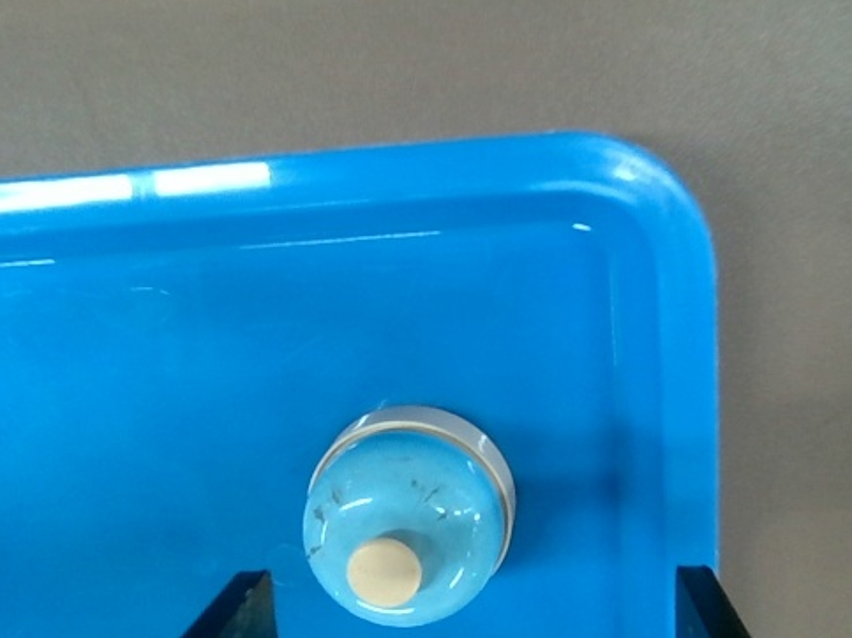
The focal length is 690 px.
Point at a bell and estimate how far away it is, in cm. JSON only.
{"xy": [413, 511], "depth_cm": 18.2}
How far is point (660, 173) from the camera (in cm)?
16.4
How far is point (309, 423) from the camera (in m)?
0.22
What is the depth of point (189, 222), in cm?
18.3
